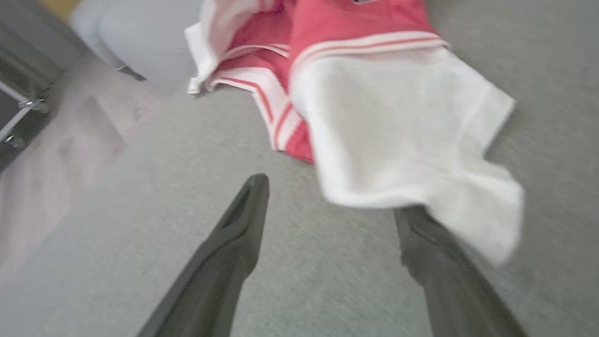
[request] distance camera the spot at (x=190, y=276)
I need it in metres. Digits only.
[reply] 0.071
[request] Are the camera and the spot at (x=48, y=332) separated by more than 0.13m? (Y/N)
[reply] Y.
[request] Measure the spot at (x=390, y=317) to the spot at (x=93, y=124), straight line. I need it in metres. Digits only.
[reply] 1.888
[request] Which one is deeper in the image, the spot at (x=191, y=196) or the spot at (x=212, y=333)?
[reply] spot at (x=191, y=196)
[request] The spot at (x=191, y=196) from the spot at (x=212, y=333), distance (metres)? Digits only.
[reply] 0.176
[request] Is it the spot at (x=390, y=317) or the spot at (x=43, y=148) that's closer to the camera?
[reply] spot at (x=390, y=317)
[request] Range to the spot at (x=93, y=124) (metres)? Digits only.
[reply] 1.653
